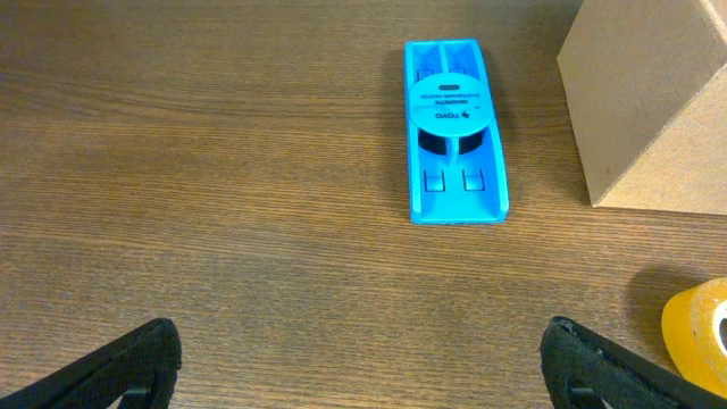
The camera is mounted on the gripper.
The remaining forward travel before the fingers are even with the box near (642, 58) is 11 centimetres.
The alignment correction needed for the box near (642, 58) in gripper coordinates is 13 centimetres to the right and 6 centimetres up.
